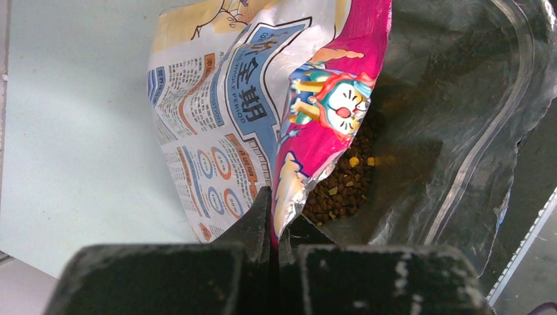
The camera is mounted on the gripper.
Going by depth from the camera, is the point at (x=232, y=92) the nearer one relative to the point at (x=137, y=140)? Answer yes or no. yes
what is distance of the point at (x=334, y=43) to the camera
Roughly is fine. around 13 cm
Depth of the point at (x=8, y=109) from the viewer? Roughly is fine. around 51 cm
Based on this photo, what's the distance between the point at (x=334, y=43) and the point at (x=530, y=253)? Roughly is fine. around 40 cm
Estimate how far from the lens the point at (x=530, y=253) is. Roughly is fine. around 35 cm
